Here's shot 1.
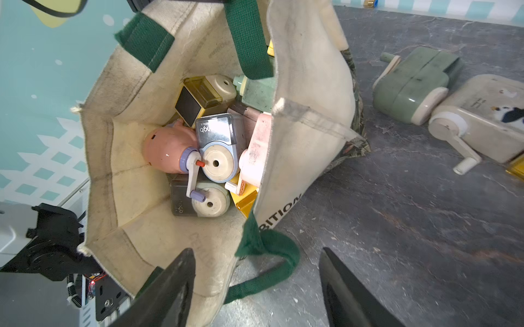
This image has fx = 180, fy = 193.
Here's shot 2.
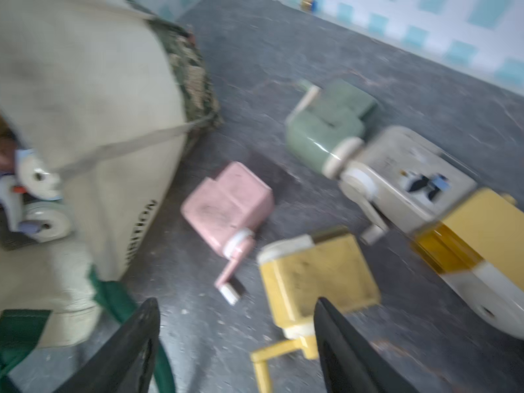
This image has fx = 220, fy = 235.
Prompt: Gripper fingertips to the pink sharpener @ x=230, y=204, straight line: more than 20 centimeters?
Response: no

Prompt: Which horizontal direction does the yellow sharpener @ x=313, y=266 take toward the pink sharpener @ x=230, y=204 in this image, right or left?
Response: left

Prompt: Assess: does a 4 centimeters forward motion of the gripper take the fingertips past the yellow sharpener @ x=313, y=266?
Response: no

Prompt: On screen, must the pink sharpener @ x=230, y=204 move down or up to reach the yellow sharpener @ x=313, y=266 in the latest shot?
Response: down

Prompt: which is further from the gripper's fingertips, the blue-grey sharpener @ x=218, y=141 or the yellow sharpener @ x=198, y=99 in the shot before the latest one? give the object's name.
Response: yellow sharpener

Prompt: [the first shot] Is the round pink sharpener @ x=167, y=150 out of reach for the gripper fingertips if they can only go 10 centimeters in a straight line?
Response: yes

